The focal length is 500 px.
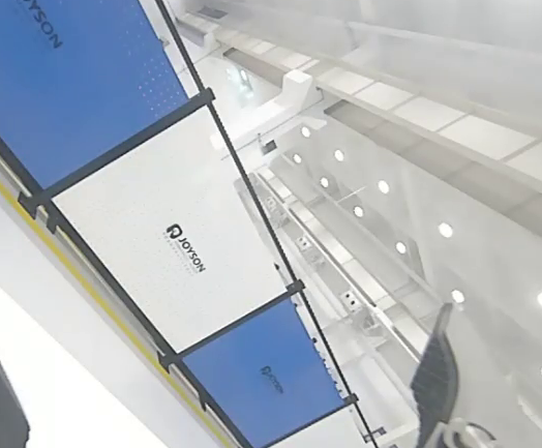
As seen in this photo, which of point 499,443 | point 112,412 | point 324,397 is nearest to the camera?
point 499,443

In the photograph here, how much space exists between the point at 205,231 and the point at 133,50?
38.17 inches

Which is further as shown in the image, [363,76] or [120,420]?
[363,76]

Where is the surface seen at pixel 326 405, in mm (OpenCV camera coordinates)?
(458, 1495, 3900)

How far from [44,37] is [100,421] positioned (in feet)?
6.625

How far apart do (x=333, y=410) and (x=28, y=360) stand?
392.1cm

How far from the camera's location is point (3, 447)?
11.0 centimetres

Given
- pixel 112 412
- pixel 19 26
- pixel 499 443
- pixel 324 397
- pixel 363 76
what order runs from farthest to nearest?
pixel 363 76 > pixel 324 397 > pixel 19 26 > pixel 112 412 > pixel 499 443

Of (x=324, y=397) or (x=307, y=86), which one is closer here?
(x=324, y=397)

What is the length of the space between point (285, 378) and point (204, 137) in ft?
6.636

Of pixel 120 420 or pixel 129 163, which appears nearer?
pixel 120 420

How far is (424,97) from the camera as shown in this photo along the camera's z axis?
22.177ft

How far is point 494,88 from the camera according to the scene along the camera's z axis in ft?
19.465

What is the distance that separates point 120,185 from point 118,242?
333 mm

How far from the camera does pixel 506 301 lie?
20.742 feet

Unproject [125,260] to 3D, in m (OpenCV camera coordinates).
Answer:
(-0.811, 0.201, 2.576)

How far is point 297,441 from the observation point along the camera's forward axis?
4.110 metres

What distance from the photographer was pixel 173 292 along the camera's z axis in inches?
108.75

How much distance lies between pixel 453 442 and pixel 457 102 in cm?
686.9

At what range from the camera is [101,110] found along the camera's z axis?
2.262 metres

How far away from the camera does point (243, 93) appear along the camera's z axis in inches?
319.74

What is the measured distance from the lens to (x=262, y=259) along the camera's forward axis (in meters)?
2.779

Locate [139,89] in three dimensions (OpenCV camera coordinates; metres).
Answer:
(-0.628, -0.638, 2.268)
